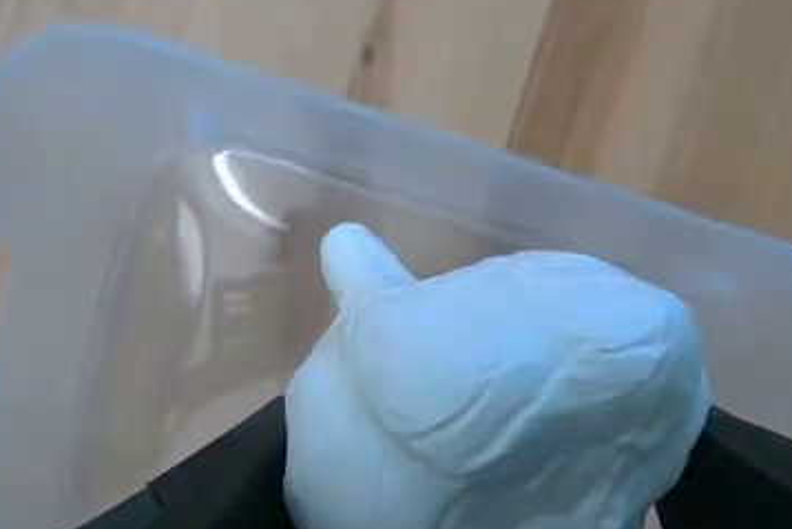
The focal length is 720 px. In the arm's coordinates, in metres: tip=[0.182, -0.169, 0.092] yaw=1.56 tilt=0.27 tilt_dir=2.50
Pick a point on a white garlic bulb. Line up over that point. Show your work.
White garlic bulb: pixel (492, 452)
Spot straight below the gripper: (472, 431)
Gap right in the image ≈ -0.006 m (measured in the arm's xy plane; from this camera angle, the point appears right of the landing spot)
Gap up in the image ≈ 0.009 m (measured in the arm's xy plane; from this camera angle, the point appears below the landing spot)
Image right, in the arm's axes = (cos(yaw), sin(yaw)) = (cos(1.56), sin(1.56)) = (0.011, 1.000)
Image up, in the arm's axes = (-sin(yaw), cos(yaw)) = (-1.000, 0.011)
Move = gap right * image right + gap up * image up = -0.006 * (0.011, 1.000) + 0.009 * (-1.000, 0.011) = (-0.009, -0.006) m
Goal = tip + move = (0.182, -0.169) + (-0.009, -0.006) = (0.173, -0.175) m
Length of the move = sqrt((-0.009)^2 + (-0.006)^2) = 0.011 m
Lined up to begin with (within 0.02 m)? 0.011 < 0.02, so yes
